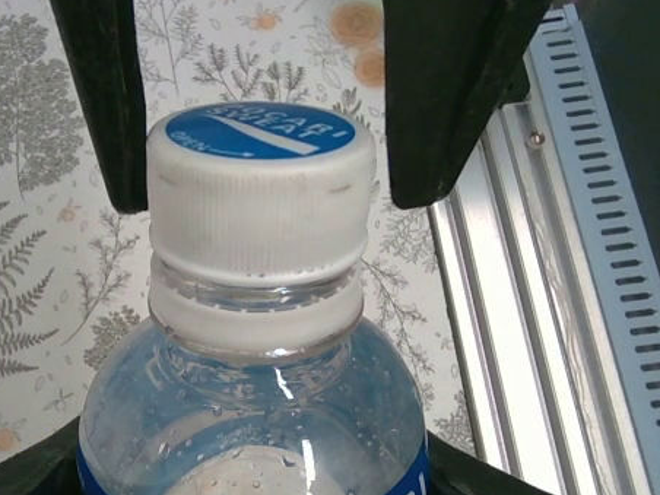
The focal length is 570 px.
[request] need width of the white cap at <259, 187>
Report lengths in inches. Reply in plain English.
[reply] The physical width of the white cap at <259, 187> comes out to 1.1 in.
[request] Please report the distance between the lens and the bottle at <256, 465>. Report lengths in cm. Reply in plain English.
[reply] The bottle at <256, 465> has a depth from the camera of 7.9 cm.
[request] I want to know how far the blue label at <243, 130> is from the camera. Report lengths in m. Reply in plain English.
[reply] The distance from the camera to the blue label at <243, 130> is 0.071 m.
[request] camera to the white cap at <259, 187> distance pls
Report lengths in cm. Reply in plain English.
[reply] From the lens, the white cap at <259, 187> is about 6.3 cm away.
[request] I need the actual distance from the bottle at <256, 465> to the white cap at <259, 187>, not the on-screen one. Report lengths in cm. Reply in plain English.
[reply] Measured point to point, the bottle at <256, 465> and the white cap at <259, 187> are 3.8 cm apart.
